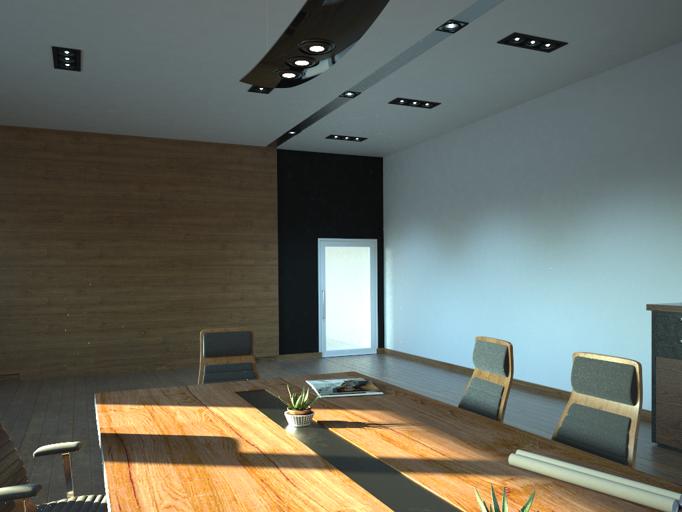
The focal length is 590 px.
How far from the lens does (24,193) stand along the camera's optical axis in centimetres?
867

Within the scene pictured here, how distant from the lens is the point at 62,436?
5.62 meters

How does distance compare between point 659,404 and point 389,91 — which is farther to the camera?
point 389,91

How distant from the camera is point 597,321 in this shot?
6.62 m

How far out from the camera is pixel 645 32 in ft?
17.8

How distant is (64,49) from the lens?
5687 mm

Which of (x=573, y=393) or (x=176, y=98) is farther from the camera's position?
(x=176, y=98)

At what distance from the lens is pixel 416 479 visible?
209 centimetres

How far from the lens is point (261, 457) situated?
2352 mm

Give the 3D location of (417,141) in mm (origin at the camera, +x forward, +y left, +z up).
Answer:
(9820, -1269, 2366)

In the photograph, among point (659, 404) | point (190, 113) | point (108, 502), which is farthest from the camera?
point (190, 113)

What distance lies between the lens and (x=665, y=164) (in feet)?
19.1

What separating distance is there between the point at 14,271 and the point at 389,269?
243 inches

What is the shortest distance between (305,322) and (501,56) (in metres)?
5.94

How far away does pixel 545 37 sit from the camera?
18.1ft

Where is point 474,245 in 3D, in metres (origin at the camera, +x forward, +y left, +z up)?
(8.65, -1.96, 0.55)

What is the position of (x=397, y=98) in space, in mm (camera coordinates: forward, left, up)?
(7381, -704, 2312)

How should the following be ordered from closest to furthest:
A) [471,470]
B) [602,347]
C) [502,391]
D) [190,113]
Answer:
[471,470]
[502,391]
[602,347]
[190,113]

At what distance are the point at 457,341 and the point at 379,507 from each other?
7.41 meters

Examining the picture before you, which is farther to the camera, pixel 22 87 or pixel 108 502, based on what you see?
pixel 22 87

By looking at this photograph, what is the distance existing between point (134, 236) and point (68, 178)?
50.1 inches

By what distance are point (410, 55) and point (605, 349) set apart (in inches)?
150

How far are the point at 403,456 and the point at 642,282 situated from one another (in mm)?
4752
